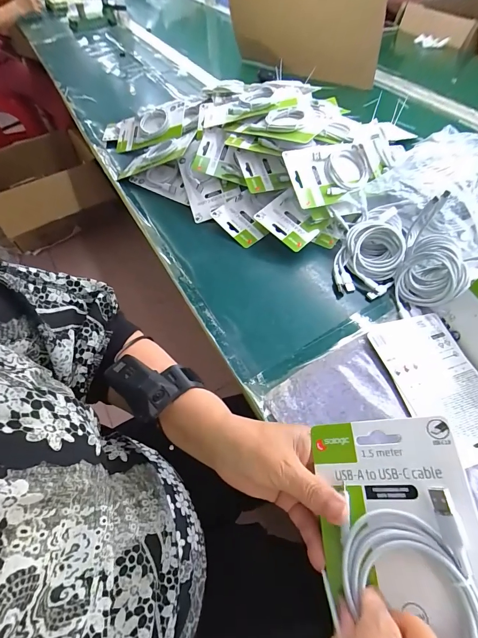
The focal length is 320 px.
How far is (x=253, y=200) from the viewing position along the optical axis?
58.8cm

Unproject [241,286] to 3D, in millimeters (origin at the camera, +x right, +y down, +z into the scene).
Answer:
(5, -52, 518)

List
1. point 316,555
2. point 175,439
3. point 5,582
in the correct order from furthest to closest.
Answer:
point 175,439 > point 316,555 > point 5,582

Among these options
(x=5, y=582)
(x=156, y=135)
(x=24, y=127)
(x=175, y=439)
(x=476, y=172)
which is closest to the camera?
(x=5, y=582)

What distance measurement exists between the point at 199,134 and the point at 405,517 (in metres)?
0.726

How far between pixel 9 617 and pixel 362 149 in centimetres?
69.0

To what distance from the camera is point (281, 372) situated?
0.426 m

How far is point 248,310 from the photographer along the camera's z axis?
1.601 ft

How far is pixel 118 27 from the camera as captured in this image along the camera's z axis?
59.30 inches

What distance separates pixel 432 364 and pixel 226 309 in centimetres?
28.3

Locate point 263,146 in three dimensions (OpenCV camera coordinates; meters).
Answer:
(0.044, -0.303, 0.570)

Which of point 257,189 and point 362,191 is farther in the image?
point 257,189

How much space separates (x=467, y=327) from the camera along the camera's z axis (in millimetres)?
422

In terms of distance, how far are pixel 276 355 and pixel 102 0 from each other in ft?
6.687

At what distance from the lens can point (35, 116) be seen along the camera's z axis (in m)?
2.038

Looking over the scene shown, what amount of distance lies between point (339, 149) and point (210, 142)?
9.30 inches

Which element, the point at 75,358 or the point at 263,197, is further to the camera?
the point at 263,197

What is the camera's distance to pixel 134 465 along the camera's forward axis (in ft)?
1.038

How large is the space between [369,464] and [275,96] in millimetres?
630

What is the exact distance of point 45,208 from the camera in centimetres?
175.8

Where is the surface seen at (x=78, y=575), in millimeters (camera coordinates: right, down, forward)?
(-92, 147, 186)

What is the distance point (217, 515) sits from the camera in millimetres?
547

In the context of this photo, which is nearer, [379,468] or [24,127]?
[379,468]
